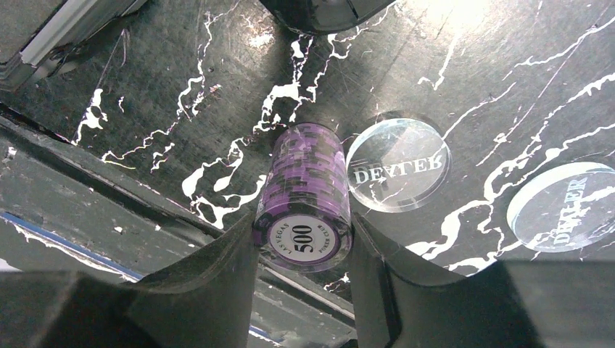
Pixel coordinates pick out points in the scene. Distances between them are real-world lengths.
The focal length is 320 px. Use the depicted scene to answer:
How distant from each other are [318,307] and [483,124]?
0.194 meters

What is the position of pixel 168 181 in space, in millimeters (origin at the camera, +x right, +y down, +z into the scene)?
(-87, 3, 196)

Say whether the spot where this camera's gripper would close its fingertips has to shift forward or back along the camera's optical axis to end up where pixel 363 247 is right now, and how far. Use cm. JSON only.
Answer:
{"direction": "back", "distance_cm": 4.8}

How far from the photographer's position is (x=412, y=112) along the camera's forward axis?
162 millimetres

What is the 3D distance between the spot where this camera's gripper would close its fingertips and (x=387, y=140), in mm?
63

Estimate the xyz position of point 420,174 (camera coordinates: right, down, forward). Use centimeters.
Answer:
(6.5, -0.2, 18.0)

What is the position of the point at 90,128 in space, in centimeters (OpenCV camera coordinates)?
(-12.4, -2.8, 17.7)

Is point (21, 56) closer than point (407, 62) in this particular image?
Yes

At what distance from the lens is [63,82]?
16.2 cm

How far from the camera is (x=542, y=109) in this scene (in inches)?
6.20

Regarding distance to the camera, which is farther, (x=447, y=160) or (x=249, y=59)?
(x=447, y=160)

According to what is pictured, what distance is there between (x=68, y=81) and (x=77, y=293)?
6.80 inches

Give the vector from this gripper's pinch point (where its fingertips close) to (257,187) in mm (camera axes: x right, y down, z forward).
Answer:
(-29, -13, 46)

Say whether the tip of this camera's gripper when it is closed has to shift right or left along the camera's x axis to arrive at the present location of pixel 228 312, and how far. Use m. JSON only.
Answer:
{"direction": "left", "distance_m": 0.020}

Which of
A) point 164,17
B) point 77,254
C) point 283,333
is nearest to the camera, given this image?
point 164,17

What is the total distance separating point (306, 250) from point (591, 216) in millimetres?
185

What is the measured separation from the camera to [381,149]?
6.82 inches

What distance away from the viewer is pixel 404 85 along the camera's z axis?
15.5 cm

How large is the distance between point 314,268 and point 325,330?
0.618ft

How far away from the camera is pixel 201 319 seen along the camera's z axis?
2.55 inches

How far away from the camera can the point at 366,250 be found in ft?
0.322

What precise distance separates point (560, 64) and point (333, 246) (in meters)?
0.136

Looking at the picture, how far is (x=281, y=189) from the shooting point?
125 millimetres

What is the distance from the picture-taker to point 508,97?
0.510 feet

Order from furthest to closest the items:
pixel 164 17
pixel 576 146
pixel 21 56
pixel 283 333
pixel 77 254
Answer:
pixel 283 333
pixel 77 254
pixel 576 146
pixel 164 17
pixel 21 56

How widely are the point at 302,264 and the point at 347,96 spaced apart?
8.5cm

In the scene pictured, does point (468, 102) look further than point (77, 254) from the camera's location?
No
